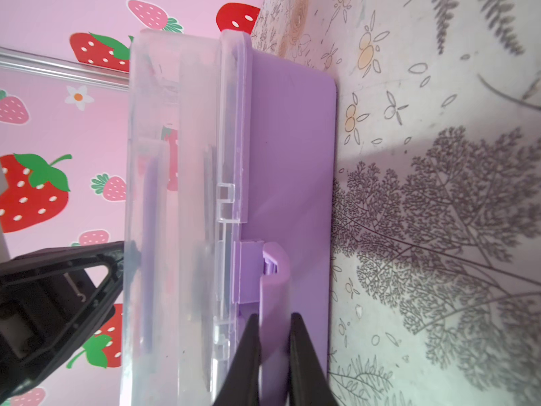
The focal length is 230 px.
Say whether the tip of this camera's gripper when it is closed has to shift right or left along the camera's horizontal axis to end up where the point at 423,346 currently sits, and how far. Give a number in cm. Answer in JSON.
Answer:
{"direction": "right", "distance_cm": 6.6}

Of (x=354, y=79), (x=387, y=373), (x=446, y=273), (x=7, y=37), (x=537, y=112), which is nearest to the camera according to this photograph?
(x=537, y=112)

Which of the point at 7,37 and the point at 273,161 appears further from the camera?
the point at 7,37

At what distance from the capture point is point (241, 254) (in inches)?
5.06

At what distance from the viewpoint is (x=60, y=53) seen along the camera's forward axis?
0.553 meters

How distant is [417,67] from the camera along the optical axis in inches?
4.08

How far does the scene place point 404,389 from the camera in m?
0.108

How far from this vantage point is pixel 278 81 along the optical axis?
0.458 feet

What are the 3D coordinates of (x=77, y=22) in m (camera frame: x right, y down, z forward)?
(-0.387, -0.341, 0.458)

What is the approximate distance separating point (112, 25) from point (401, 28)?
582 mm

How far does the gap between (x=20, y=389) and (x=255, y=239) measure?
147 millimetres

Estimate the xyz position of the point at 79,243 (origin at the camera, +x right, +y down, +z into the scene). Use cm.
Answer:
(-50.5, 10.0, 61.6)

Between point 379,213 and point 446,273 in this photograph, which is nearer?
point 446,273

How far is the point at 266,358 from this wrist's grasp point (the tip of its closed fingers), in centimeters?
2.0

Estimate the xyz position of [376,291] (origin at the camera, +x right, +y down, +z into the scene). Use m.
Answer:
(0.059, 0.045, 0.125)

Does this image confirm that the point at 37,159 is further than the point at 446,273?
Yes

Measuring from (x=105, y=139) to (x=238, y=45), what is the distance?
677 millimetres

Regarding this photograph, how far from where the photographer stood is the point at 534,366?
0.221 ft

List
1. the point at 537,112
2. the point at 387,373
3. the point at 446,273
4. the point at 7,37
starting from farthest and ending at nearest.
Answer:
the point at 7,37, the point at 387,373, the point at 446,273, the point at 537,112

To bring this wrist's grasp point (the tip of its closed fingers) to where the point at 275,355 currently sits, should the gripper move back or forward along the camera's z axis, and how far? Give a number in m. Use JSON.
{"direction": "back", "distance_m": 0.019}

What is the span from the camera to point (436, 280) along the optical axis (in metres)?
0.095

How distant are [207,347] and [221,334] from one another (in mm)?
11

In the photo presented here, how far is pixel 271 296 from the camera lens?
78 millimetres

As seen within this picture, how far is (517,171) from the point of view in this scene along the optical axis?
0.233ft

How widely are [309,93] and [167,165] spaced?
0.099 metres

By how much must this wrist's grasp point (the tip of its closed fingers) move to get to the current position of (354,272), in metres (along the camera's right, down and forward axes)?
(0.051, -0.008, 0.046)

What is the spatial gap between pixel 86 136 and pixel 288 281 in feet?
2.500
